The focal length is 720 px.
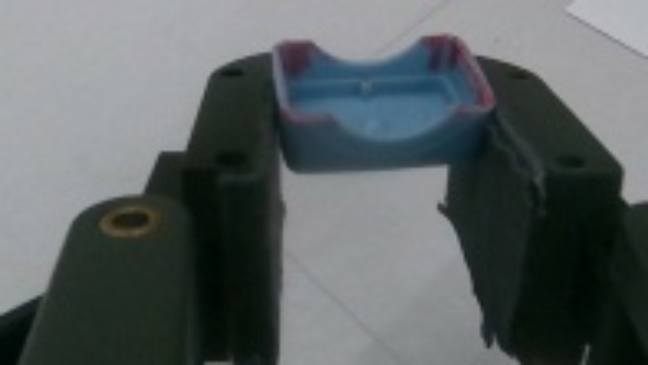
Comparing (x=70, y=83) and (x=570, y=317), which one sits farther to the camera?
(x=70, y=83)

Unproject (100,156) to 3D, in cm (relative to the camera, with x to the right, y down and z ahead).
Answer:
(-5.6, -0.7, 17.9)

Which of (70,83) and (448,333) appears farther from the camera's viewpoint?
(70,83)

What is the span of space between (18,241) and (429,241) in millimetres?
95

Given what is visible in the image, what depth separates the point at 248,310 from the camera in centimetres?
8.2

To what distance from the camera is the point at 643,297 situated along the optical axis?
68 mm

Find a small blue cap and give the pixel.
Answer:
(379, 100)

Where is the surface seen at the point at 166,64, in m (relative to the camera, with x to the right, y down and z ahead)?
(-0.043, -0.032, 0.195)

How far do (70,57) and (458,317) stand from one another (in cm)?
12.8

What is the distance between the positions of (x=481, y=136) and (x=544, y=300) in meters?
0.02

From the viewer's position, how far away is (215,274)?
0.08 metres

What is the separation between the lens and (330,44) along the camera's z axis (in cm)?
19.4

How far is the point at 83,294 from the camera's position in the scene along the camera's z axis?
65 mm

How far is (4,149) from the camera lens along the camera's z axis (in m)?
0.18

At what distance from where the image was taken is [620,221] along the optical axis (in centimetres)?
7.6

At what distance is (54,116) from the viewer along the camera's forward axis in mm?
187

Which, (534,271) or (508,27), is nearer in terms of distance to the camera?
(534,271)

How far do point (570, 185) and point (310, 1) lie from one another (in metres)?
0.14
